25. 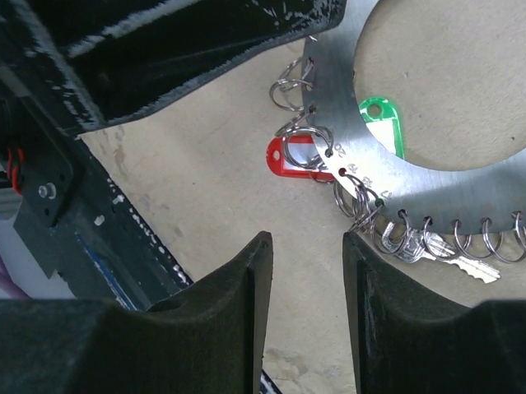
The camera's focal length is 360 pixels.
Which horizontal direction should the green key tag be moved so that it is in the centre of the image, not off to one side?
left

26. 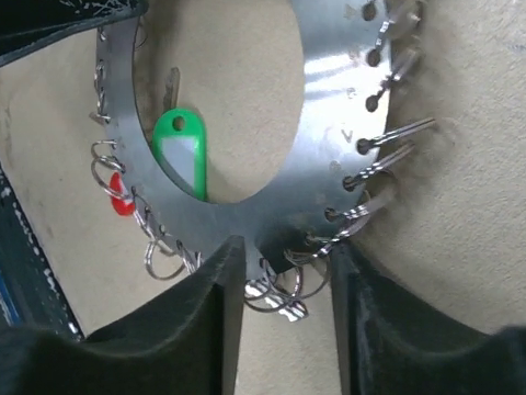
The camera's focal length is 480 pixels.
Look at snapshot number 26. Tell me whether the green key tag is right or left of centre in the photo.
left

